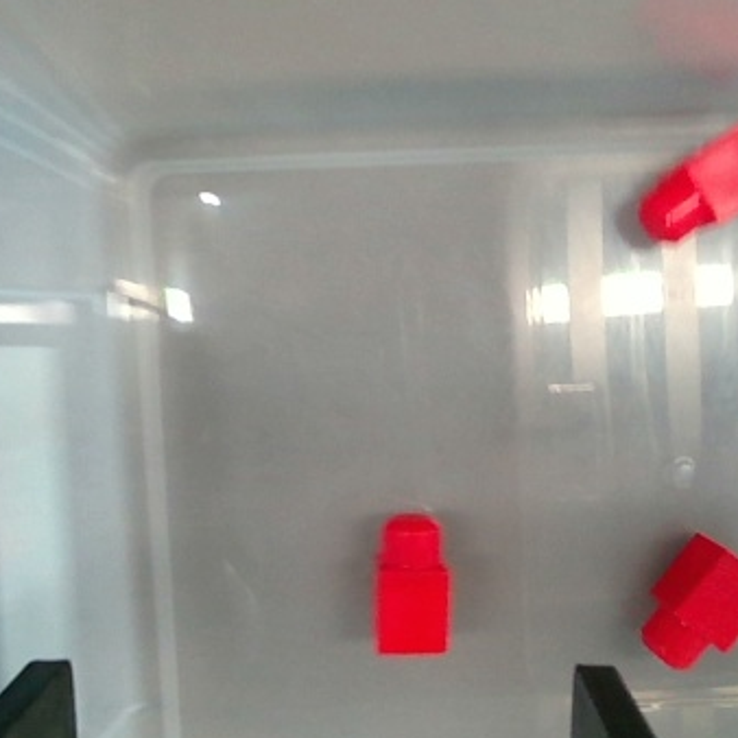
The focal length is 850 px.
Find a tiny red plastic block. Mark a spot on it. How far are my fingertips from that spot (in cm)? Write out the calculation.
Where the fingertips would meet: at (322, 713), depth ≈ 16.4 cm
Tiny red plastic block: at (734, 167), depth ≈ 35.2 cm
Forward = object depth − fingertip depth = 35.2 − 16.4 = 18.8 cm
Right of the fingertips ≈ 16.0 cm
Down from the fingertips ≈ -15.7 cm
Straight-line distance = √(forward² + right² + down²) = √(18.8² + 16.0² + (-15.7)²) = 29.3 cm
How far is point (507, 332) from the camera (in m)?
0.384
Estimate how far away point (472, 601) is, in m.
0.392
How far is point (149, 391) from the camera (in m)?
0.382
